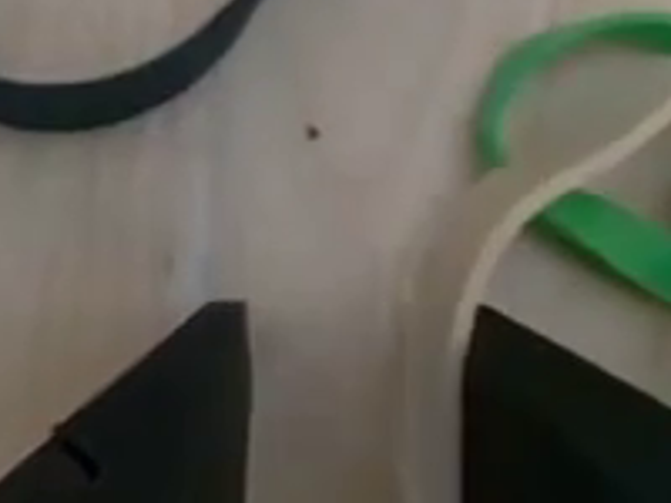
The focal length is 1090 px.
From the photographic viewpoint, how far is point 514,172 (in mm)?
106

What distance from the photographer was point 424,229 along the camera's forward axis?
0.346 ft

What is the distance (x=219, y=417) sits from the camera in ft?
0.271

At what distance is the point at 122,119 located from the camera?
0.099 meters

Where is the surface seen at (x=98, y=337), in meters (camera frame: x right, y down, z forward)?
(-0.022, 0.008, 0.100)

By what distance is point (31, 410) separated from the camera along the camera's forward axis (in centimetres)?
9.9

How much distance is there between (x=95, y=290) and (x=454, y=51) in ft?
0.136

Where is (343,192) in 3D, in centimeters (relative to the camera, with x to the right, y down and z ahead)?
(0.0, -0.6, 10.3)

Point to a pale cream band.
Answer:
(447,357)

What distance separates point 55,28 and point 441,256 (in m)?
0.042

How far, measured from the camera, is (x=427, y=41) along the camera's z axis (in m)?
0.106

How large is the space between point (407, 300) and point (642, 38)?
0.118ft

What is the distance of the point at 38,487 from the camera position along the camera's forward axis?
0.222 ft

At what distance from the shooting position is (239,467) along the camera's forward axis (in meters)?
0.094
